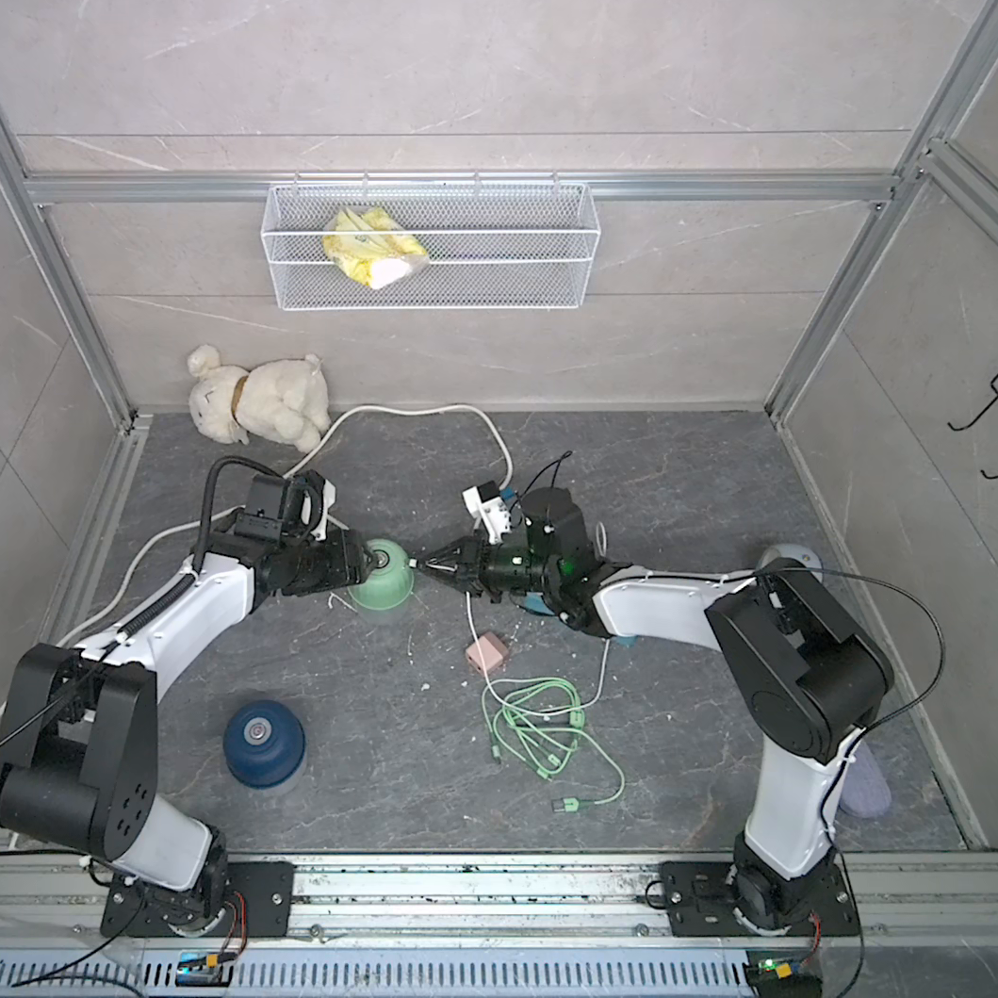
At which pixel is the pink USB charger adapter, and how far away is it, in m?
(488, 652), 0.915 m
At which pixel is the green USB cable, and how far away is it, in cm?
(539, 719), 88.0 cm
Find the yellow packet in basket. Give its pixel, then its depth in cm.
(368, 243), 87.0 cm
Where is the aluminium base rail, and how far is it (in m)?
(944, 897), 0.763 m
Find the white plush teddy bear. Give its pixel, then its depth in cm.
(278, 400), 111.0 cm
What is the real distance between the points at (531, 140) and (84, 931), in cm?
106.8
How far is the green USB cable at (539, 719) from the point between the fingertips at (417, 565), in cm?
25.0
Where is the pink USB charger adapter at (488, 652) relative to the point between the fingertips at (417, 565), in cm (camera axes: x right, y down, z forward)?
9.4, 11.9, 2.5
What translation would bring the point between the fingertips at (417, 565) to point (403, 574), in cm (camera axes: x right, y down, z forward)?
-1.8, 1.2, 0.4
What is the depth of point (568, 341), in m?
1.174
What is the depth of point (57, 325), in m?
1.086
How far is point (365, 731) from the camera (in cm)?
87.2
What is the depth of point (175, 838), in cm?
60.2
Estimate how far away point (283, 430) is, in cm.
109.6
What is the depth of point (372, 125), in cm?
88.5
